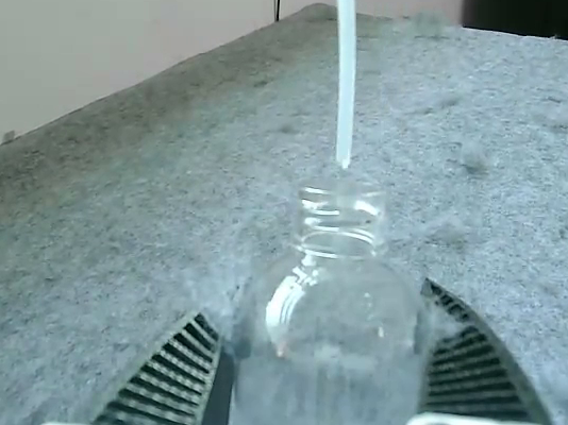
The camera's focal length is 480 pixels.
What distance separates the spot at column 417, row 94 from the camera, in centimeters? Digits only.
46.3

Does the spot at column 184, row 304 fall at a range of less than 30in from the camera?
yes

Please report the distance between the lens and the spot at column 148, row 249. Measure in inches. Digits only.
12.4

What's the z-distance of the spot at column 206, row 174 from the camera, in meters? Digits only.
0.381

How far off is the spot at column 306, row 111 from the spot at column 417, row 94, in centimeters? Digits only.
10.8

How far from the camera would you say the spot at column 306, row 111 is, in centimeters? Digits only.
45.4

